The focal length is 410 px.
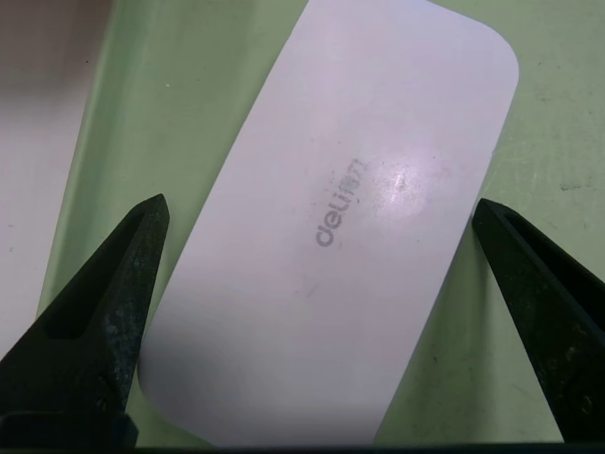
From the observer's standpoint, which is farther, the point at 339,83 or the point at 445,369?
the point at 445,369

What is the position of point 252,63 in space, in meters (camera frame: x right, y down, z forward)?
(-0.017, -0.054, 0.134)

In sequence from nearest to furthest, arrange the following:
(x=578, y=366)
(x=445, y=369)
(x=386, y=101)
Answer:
(x=578, y=366) → (x=386, y=101) → (x=445, y=369)

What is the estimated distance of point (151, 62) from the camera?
0.134 meters

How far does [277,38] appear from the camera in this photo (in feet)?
0.445

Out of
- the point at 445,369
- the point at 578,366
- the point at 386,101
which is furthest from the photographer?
the point at 445,369

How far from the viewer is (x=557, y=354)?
0.085m

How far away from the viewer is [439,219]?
98 millimetres

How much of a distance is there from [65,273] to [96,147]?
1.57 inches

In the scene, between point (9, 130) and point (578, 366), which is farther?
point (9, 130)

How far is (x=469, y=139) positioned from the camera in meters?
0.103

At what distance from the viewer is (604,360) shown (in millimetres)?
72

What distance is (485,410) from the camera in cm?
12.1

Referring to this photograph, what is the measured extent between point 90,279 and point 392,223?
0.068 m

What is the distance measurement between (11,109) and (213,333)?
0.358 ft

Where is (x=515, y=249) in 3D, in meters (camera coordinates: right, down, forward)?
(0.052, 0.006, 0.100)

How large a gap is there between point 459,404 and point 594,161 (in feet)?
0.289

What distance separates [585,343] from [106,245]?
0.101 meters

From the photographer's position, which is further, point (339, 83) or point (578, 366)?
point (339, 83)

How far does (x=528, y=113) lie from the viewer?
0.133 m

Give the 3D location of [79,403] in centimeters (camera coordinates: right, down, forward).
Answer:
(-3.5, 2.8, 6.2)

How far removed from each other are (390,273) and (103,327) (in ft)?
0.204

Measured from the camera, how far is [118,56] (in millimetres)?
129
